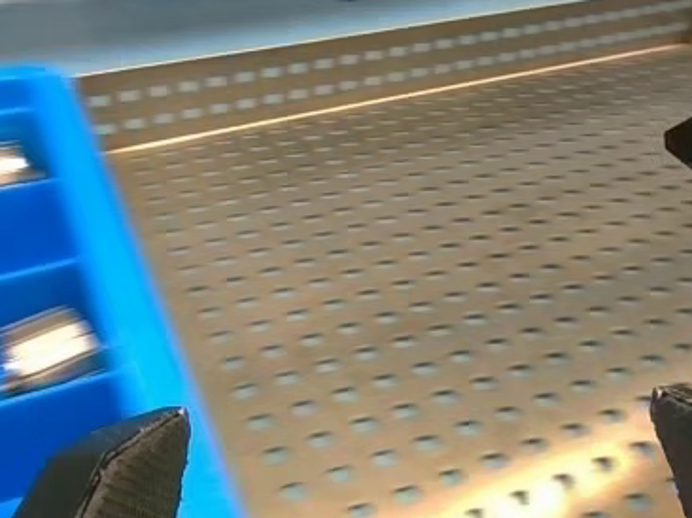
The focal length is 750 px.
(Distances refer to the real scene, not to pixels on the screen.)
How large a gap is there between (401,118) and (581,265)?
0.524 ft

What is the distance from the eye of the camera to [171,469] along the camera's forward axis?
9.6cm

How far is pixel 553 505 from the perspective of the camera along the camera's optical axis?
0.221 m

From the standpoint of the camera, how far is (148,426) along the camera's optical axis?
90 millimetres

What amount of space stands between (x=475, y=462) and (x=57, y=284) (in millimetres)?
151

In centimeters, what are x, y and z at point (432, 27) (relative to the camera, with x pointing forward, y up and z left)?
(46.3, 13.9, -5.2)

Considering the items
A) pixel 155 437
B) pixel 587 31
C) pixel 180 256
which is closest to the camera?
pixel 155 437

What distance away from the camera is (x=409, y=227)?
1.139 feet

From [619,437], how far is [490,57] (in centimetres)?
30.4

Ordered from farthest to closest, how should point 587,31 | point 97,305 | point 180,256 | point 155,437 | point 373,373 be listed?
point 587,31 > point 180,256 > point 373,373 > point 97,305 > point 155,437

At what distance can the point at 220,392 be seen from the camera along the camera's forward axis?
26.0cm

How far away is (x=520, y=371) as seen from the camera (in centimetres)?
27.2

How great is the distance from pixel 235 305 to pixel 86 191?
75 millimetres

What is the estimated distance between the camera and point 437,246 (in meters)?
0.334

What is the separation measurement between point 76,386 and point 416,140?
26.0cm

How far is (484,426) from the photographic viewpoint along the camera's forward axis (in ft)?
0.813

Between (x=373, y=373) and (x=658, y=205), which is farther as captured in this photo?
(x=658, y=205)

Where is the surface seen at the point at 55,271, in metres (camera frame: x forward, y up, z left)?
(0.250, -0.004, 0.097)

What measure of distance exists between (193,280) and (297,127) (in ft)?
0.486

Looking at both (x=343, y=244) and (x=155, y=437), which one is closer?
(x=155, y=437)

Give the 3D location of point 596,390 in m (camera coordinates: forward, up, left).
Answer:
(0.262, -0.047, -0.089)

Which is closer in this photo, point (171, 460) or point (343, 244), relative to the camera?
point (171, 460)

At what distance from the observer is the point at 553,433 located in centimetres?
24.5
